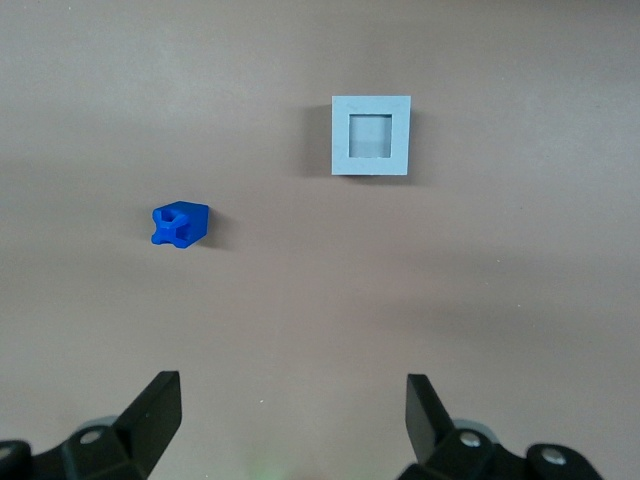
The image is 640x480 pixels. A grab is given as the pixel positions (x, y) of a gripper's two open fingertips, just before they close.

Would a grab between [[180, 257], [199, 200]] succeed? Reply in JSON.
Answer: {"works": true}

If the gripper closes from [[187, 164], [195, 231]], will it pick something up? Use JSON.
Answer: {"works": false, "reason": "slips"}

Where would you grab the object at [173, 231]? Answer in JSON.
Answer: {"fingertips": [[172, 200], [173, 248]]}

